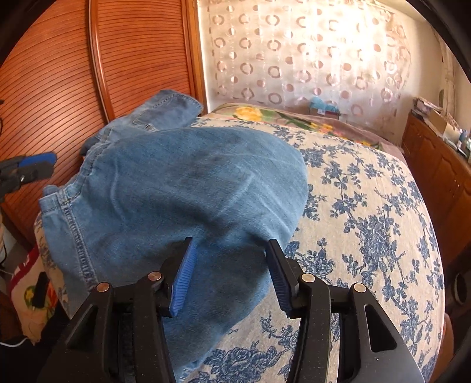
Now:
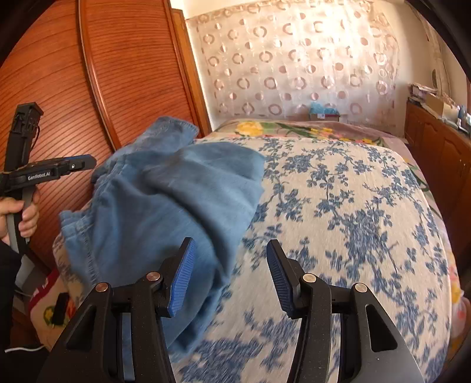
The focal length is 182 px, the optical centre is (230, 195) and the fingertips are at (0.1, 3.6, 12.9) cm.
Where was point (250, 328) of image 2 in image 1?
[267, 335]
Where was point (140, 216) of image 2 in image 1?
[139, 200]
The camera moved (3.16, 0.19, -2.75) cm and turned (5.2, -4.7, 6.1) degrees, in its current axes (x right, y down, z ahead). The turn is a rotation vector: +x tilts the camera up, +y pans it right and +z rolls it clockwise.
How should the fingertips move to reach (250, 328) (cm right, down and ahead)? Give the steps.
Same point in image 1: (267, 335)
Lens distortion: too large to triangulate
Estimated depth ≈ 11.9 cm
Right of the camera ≈ 1.6 cm
Down from the camera ≈ 10.9 cm
Offset = (right, down, depth) - fingertips = (1.6, 10.9, 11.9) - (0.1, 3.6, 12.9) = (1.5, 7.3, -1.0) cm
Would the fingertips close on that exact spot? no
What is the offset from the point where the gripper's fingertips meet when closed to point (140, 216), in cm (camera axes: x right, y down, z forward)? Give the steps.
Same point in image 1: (139, 200)
Lens distortion: too large to triangulate
Estimated depth ≈ 15.9 cm
Right of the camera ≈ -8.7 cm
Down from the camera ≈ 2.0 cm
Offset = (right, down, depth) - fingertips = (-8.7, 2.0, 15.9) - (0.1, 3.6, 12.9) = (-8.8, -1.6, 3.0) cm
Would the fingertips close on that exact spot? no
